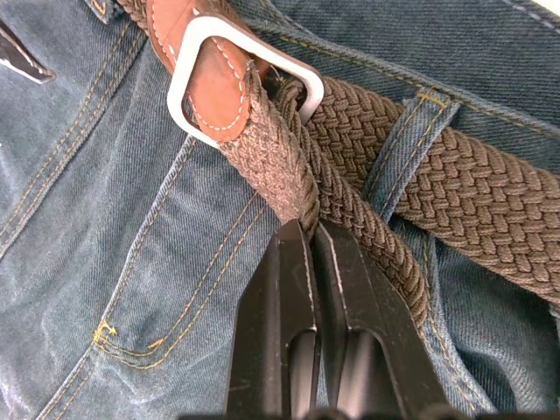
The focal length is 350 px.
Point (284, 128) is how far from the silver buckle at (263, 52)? 2.0 centimeters
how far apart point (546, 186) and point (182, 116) 10.6 centimeters
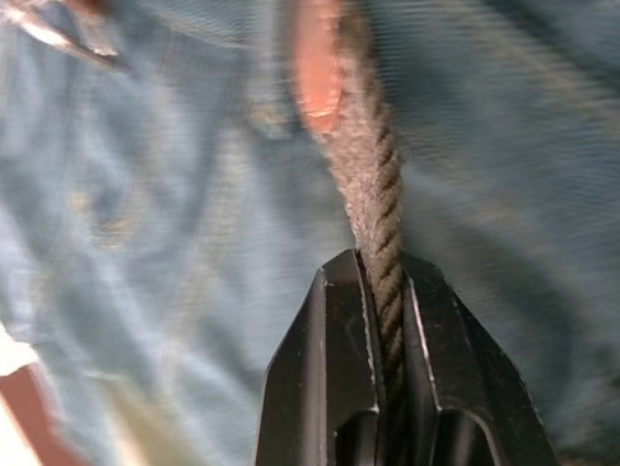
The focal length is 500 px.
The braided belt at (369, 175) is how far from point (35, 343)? 31.0 centimeters
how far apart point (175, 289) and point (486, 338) 15.6 centimeters
